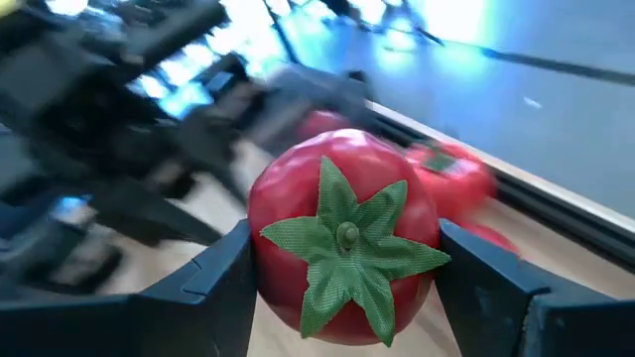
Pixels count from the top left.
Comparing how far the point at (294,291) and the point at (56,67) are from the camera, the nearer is the point at (294,291).
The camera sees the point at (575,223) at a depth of twenty-six centimetres.
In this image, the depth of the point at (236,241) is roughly eight centimetres.
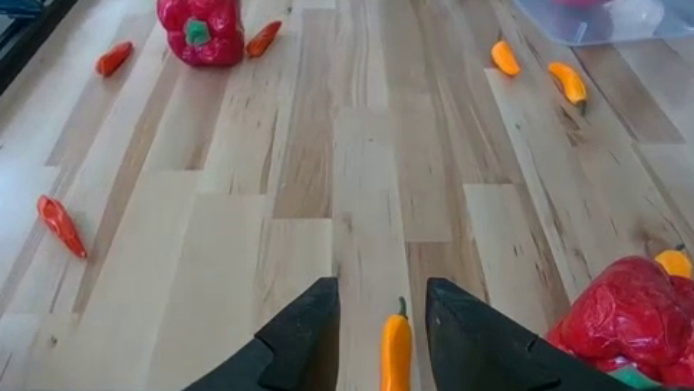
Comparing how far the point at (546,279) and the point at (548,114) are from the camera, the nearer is the point at (546,279).
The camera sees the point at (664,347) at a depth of seventeen centimetres.
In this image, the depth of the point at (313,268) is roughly twenty-seven centimetres.
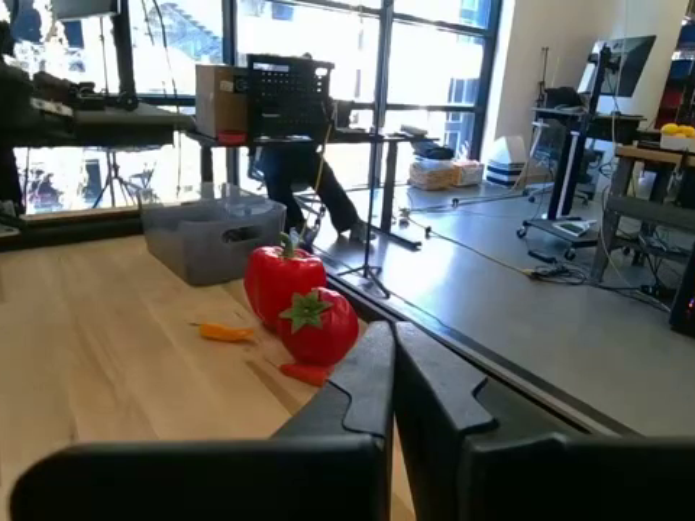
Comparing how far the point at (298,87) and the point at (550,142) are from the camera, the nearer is the point at (298,87).
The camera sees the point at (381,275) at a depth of two hundred ninety-two centimetres.
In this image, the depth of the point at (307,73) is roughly two hundred forty-two centimetres.
